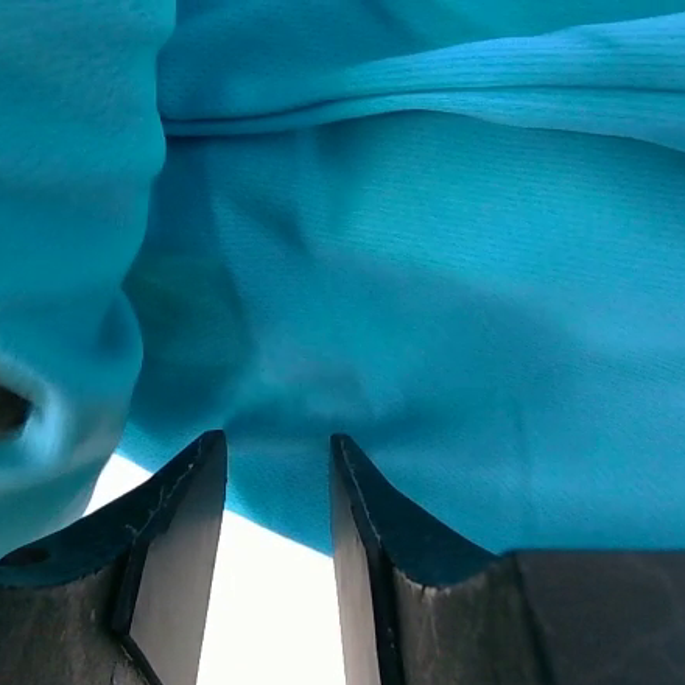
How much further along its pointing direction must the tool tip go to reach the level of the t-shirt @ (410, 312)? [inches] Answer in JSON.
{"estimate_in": 0.5}

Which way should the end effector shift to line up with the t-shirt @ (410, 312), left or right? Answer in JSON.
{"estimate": "right"}

